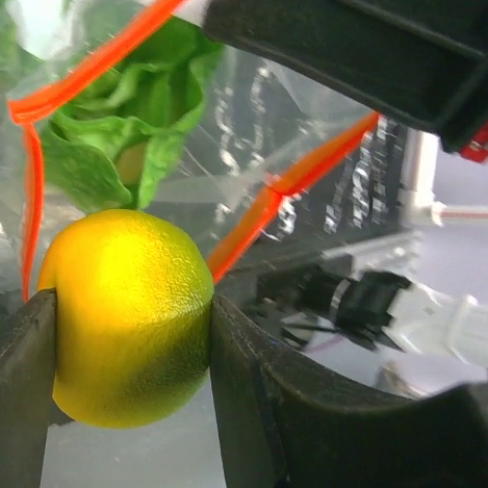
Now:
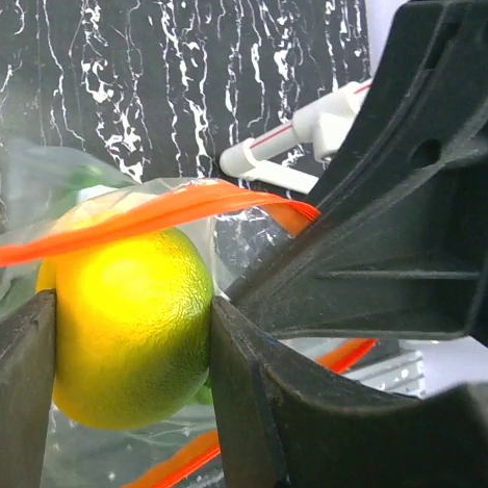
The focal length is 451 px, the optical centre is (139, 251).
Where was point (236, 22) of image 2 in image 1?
out of view
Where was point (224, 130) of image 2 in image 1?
out of view
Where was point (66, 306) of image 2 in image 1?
moved
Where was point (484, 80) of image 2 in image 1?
out of view
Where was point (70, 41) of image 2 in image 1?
out of view
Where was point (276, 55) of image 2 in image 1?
out of view
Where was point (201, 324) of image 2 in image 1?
moved
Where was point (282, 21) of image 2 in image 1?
out of view
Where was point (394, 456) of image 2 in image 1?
on the gripper
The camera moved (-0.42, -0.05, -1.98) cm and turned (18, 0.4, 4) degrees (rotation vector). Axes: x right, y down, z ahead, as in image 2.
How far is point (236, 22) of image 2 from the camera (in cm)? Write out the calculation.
Match in image 1: out of view, so can't triangulate
Depth by eye: about 57.0 cm
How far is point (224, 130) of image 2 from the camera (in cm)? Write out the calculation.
Match in image 1: out of view, so can't triangulate
Depth by eye: about 54.3 cm
